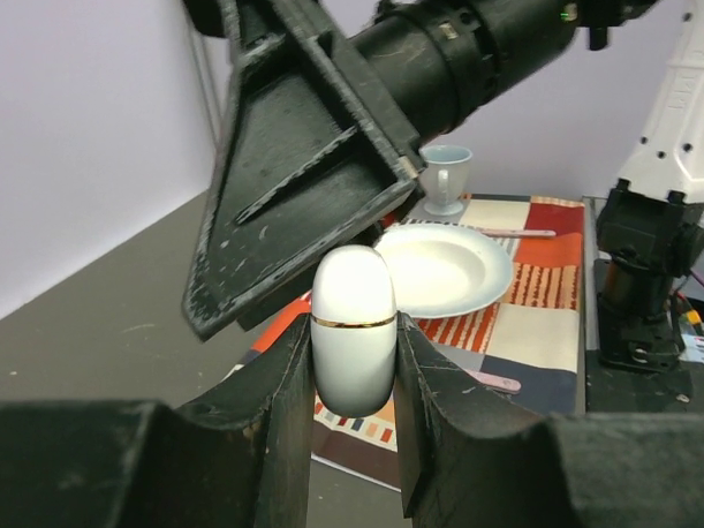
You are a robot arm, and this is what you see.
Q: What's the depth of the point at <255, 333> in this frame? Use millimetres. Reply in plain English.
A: Seen from the camera, the point at <255, 333> lies at a depth of 529 mm.
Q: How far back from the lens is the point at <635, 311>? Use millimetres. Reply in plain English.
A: The distance between the lens and the point at <635, 311> is 471 mm.
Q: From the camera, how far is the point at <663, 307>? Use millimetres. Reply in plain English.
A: The depth at the point at <663, 307> is 465 mm.
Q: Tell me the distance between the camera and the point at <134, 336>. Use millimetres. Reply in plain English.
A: Along the camera's viewing axis, the point at <134, 336> is 543 mm out.
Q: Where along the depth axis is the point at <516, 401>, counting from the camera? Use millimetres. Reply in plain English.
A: Seen from the camera, the point at <516, 401> lies at a depth of 415 mm.
